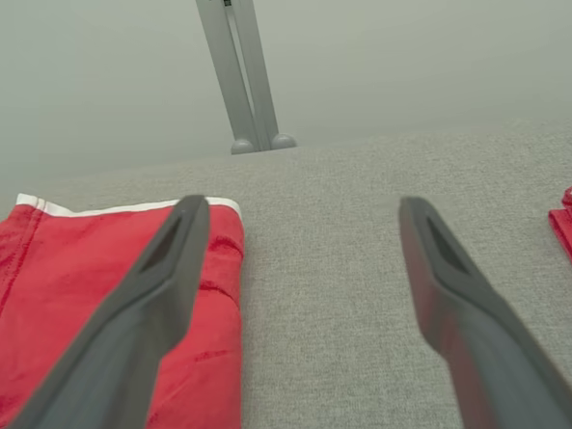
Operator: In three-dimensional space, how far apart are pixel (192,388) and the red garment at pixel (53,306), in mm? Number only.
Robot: 95
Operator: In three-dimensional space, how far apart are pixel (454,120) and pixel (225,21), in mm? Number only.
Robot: 383
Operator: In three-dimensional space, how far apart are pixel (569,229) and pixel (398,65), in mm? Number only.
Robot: 461
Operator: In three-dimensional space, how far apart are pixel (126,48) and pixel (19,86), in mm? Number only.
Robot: 204
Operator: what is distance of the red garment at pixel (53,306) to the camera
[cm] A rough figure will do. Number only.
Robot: 26
